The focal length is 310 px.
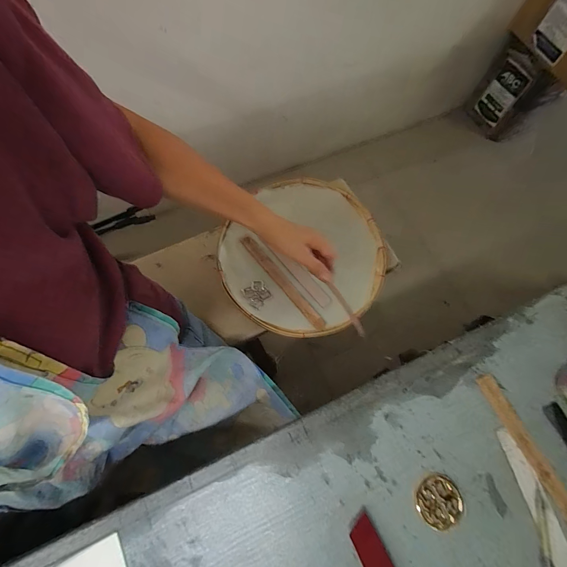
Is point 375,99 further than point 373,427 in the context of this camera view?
Yes

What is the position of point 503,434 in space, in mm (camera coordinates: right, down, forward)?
(234, 162, 334)

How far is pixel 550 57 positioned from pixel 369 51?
2.063 feet

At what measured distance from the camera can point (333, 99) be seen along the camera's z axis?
3.859ft

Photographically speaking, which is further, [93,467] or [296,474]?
[93,467]

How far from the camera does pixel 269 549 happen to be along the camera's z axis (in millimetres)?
291

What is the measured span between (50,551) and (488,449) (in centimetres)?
43.1

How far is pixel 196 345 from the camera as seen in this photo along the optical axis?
0.492 m

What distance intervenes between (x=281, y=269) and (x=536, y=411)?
43.5 cm

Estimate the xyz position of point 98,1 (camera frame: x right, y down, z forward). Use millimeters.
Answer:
(-373, -568, 632)

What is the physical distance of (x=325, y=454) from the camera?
0.322 metres

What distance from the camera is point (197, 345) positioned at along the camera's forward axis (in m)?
0.495

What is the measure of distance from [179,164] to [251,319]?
300 millimetres

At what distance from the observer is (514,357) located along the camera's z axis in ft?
1.199

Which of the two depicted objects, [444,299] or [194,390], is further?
[444,299]

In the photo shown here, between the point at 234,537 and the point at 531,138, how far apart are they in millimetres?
1726

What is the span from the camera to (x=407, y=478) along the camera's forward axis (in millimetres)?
317

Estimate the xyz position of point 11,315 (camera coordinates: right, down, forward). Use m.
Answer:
(-0.168, 0.020, 0.193)

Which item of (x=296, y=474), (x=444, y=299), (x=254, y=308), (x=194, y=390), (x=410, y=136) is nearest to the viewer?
(x=296, y=474)

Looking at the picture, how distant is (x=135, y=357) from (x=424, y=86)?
1400mm

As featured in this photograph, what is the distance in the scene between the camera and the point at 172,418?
452 millimetres

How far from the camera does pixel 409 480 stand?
12.47 inches

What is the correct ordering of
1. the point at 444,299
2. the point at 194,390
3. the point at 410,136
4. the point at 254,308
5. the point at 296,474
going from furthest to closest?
the point at 410,136, the point at 444,299, the point at 254,308, the point at 194,390, the point at 296,474
